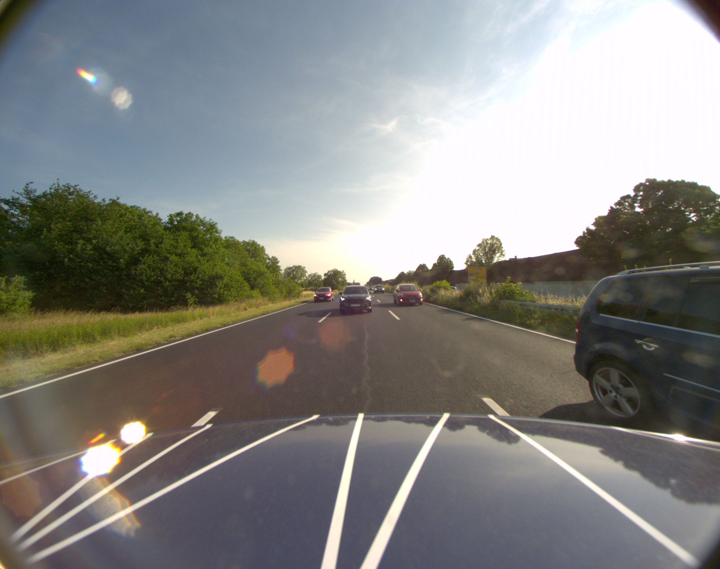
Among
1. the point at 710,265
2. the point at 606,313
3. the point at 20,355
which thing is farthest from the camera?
the point at 710,265

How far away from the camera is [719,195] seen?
18784 mm

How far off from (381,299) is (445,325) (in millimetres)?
18638

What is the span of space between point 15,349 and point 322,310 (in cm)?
1282

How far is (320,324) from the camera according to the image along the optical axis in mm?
11340

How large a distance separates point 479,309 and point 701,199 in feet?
70.7

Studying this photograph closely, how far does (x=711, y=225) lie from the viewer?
20051mm

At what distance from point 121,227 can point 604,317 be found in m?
34.2

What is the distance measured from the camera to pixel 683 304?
2965 mm

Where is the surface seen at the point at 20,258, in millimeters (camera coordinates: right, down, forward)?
(-27937, -2371, 20733)

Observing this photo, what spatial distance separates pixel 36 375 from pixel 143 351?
1.87 metres

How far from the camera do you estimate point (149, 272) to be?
21.7 meters

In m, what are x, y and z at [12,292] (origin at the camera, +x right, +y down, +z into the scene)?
(-21.51, 0.30, 15.60)

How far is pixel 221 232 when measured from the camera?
108 feet

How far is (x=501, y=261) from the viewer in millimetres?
51226

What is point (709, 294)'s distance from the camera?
251 centimetres

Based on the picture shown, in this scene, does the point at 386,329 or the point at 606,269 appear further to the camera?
the point at 606,269

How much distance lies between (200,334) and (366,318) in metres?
7.03

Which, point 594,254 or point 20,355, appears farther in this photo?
point 594,254

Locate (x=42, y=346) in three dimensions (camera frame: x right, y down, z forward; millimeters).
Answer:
(-10646, 1974, 8430)

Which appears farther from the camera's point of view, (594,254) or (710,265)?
(594,254)

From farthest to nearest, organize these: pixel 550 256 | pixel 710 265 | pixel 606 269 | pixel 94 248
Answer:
pixel 550 256
pixel 606 269
pixel 94 248
pixel 710 265

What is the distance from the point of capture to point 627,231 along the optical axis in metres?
22.4
